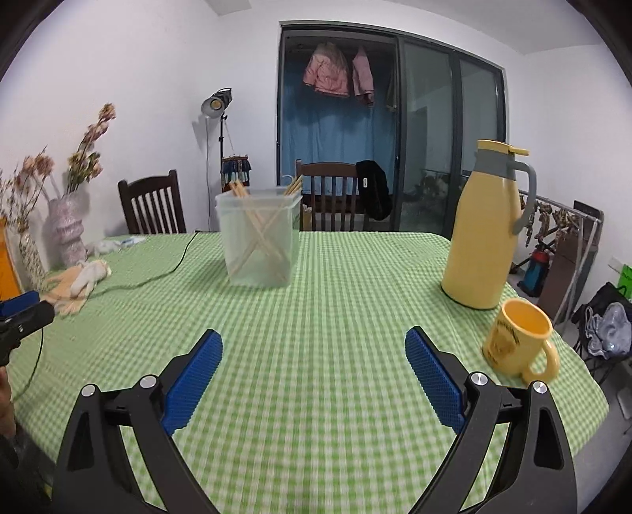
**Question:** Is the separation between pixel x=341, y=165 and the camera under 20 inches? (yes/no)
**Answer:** No

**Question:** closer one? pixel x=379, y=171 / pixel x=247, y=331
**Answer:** Pixel x=247, y=331

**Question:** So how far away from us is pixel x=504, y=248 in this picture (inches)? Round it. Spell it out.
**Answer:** Thirteen inches

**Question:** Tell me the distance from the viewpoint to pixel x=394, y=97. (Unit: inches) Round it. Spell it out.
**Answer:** Eighty-seven inches

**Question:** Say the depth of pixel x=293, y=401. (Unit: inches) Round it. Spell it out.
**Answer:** Nine inches

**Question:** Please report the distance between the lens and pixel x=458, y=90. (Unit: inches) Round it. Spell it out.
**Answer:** Sixty-four inches

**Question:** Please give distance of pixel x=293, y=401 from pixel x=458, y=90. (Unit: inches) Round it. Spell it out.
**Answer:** One hundred seven inches

